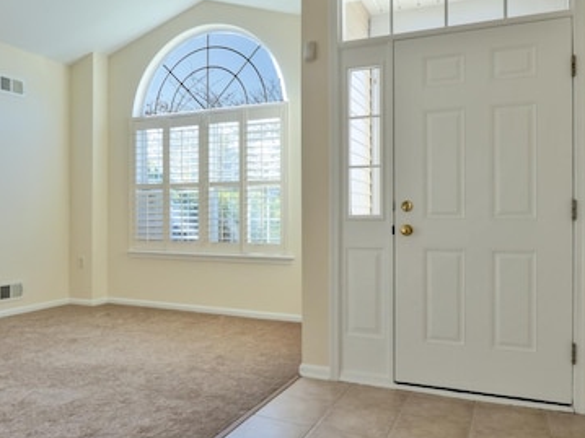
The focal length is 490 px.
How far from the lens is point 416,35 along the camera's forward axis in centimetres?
289

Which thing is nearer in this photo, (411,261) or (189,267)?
(411,261)

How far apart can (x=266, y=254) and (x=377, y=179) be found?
2.23m

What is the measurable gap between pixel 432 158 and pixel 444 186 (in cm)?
18

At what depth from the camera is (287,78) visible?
4913 mm

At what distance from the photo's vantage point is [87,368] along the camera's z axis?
3.34 metres

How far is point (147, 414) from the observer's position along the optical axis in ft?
8.42

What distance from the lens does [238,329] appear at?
4515 mm

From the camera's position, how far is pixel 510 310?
107 inches

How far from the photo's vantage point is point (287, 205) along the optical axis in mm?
4925

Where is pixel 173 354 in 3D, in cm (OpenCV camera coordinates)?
(-91, 103, 372)

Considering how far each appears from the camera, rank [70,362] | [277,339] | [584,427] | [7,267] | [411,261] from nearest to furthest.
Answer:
[584,427], [411,261], [70,362], [277,339], [7,267]

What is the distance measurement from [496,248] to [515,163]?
0.48m

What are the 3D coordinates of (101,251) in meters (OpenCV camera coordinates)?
(-2.27, 0.39, 5.75)

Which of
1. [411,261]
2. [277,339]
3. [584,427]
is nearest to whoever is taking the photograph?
[584,427]

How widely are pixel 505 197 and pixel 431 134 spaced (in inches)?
21.6

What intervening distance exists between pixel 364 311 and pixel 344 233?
50 cm

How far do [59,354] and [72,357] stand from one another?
163 millimetres

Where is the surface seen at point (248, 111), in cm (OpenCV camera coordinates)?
(-46, -113, 510)

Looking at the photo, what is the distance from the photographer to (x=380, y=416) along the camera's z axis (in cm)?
255

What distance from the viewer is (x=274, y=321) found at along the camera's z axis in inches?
193

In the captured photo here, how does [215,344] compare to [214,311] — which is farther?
[214,311]
